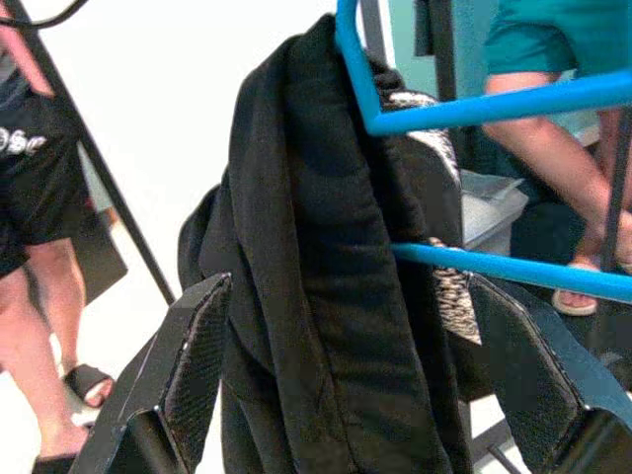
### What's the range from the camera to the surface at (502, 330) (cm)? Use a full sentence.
The estimated depth of the surface at (502, 330) from the camera is 9 centimetres.

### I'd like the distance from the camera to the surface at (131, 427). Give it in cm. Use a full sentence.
Looking through the camera, the surface at (131, 427) is about 7 centimetres away.

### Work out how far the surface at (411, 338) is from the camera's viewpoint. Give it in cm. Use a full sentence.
From the viewpoint of this photo, the surface at (411, 338) is 14 centimetres away.

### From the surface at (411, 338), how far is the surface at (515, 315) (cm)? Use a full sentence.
The straight-line distance between the surface at (411, 338) and the surface at (515, 315) is 6 centimetres.

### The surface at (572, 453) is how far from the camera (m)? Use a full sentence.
Relative to the camera, the surface at (572, 453) sits at a depth of 0.07 metres.

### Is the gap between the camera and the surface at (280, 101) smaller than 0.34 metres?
Yes

